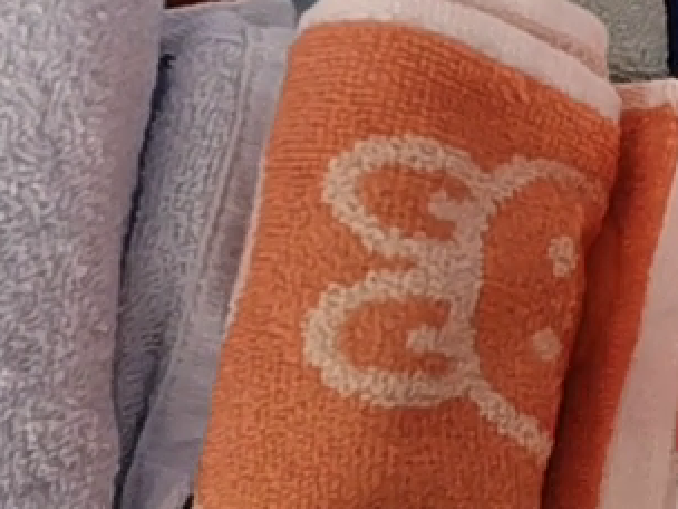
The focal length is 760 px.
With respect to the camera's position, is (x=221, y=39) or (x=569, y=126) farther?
(x=221, y=39)

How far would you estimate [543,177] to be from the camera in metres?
0.104

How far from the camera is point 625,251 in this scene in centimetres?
10.8

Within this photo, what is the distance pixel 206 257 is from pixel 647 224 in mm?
73

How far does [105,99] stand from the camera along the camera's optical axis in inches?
4.44

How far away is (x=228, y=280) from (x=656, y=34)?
0.106 meters

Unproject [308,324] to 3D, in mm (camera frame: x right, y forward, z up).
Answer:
(-4, 98, -9)

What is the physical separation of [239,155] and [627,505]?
0.088 meters

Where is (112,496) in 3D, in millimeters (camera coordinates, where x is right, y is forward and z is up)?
(-39, 120, -40)

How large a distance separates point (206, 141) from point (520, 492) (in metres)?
0.080

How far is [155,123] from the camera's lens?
0.135m

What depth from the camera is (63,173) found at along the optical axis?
10.8 centimetres

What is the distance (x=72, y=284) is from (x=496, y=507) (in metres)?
0.068

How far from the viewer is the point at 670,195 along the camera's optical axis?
0.105 meters

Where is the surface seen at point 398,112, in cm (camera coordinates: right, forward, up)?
(0.8, 9.9, 1.9)

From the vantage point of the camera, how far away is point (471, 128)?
0.328ft

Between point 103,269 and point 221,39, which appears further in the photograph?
point 221,39

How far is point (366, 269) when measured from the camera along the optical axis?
9.7 centimetres

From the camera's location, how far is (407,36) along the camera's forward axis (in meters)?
0.100

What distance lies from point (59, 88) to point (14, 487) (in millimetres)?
58
